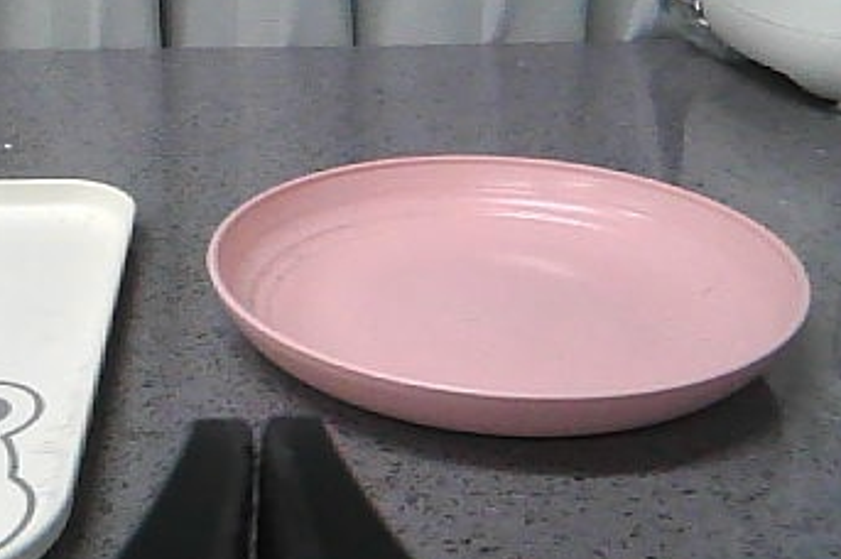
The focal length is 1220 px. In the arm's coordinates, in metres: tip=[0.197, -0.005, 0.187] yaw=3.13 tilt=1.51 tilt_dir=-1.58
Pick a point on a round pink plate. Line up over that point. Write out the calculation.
Round pink plate: pixel (464, 292)
Spot straight below the gripper: below the image
Offset right in the image ≈ 0.073 m
Offset up in the image ≈ 0.289 m
Image right, in the arm's axes = (cos(yaw), sin(yaw)) = (cos(3.13), sin(3.13)) = (-1.000, 0.012)
Image up, in the arm's axes = (-sin(yaw), cos(yaw)) = (-0.012, -1.000)
Move = offset right · image right + offset up · image up = 0.073 · (-1.000, 0.012) + 0.289 · (-0.012, -1.000) = (-0.076, -0.288) m
New position = tip + move = (0.197, -0.005) + (-0.076, -0.288) = (0.121, -0.293) m
Distance to move = √((-0.076)² + (-0.288)²) = 0.298 m
Lined up already (within 0.02 m)? 0.298 ≥ 0.02, so no
